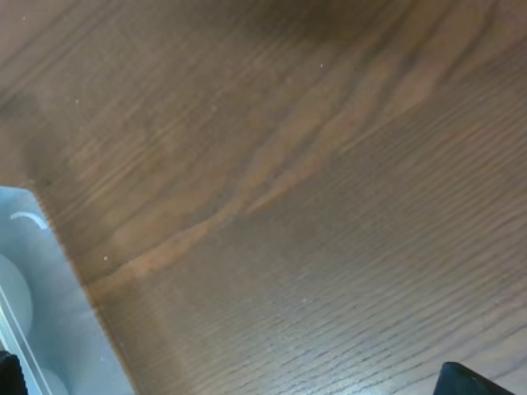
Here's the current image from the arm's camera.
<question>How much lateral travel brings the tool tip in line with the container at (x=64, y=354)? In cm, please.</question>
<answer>13.6 cm to the left.</answer>
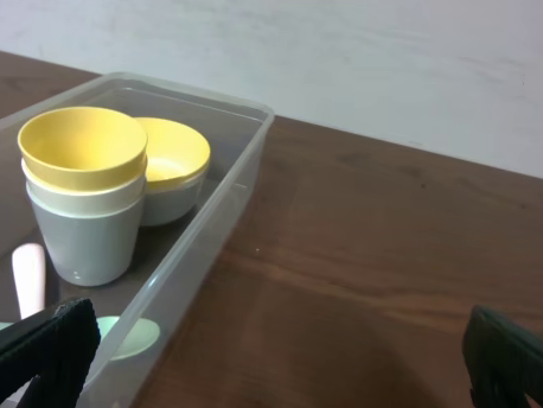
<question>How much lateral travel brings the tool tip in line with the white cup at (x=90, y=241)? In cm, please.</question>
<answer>12.5 cm to the left.</answer>
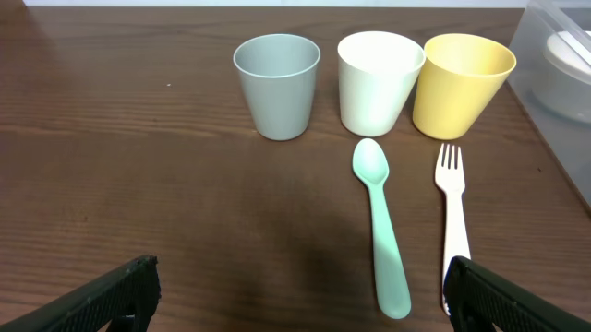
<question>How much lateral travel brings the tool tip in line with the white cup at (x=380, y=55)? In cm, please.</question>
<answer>8.5 cm to the right.</answer>
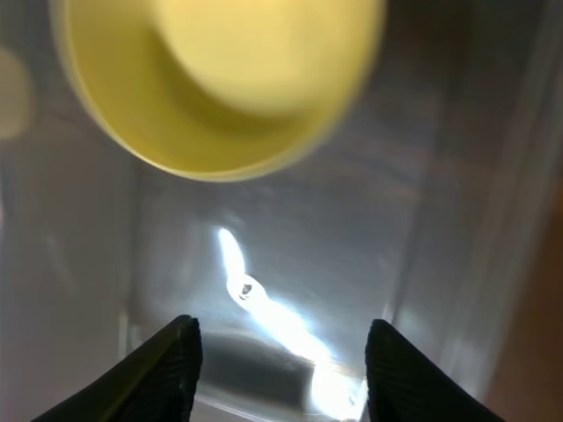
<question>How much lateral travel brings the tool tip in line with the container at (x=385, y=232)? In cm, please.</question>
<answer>5.3 cm to the right.</answer>
